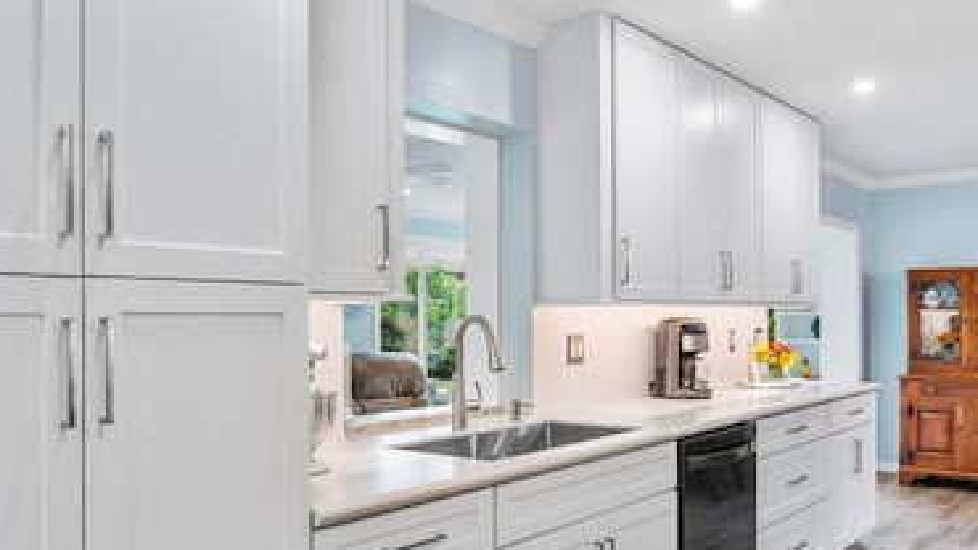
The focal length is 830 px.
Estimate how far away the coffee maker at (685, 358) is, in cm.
403.9
